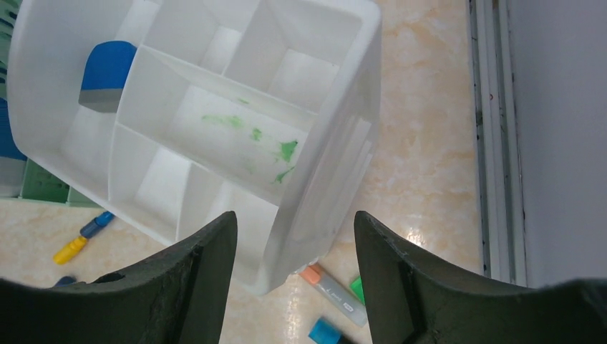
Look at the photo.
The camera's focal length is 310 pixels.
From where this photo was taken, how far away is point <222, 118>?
The scene depth at point <222, 118> is 0.228 m.
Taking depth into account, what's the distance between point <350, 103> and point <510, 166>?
From point <350, 103> to point <510, 166> it is 0.346 m.
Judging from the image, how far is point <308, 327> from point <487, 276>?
Taking depth into account, point <308, 327> and point <487, 276> are 0.231 m apart.
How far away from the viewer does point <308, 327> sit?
The camera sees point <308, 327> at a depth of 0.391 m.
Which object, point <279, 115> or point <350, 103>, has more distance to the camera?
Seen from the camera, of point <279, 115> and point <350, 103> the further one is point <279, 115>.
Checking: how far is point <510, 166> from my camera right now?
From the viewpoint of this photo, point <510, 166> is 0.405 m away.
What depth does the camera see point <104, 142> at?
The range from the camera to point <104, 142> is 0.248 m.
